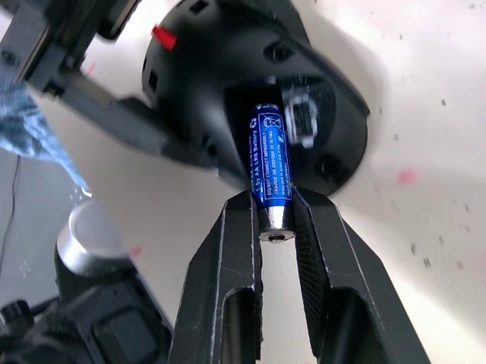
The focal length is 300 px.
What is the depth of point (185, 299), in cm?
5.9
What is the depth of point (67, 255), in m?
0.330
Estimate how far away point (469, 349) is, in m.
0.103
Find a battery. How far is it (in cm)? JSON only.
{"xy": [270, 172], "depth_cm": 9.8}
